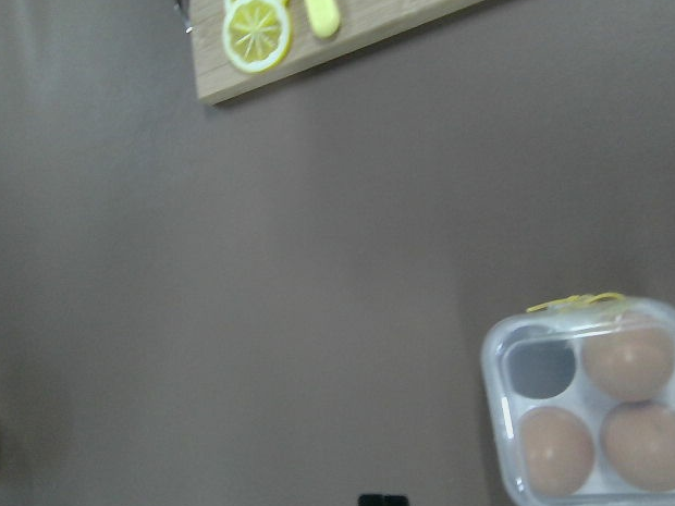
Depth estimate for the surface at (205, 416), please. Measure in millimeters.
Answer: 418 millimetres
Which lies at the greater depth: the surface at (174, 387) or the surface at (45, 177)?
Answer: the surface at (45, 177)
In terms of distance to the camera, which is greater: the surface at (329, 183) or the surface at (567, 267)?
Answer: the surface at (329, 183)
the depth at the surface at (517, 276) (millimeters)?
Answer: 319 millimetres
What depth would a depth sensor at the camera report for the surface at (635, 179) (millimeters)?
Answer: 293 millimetres
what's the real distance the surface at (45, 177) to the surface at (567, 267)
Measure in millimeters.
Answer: 498 millimetres
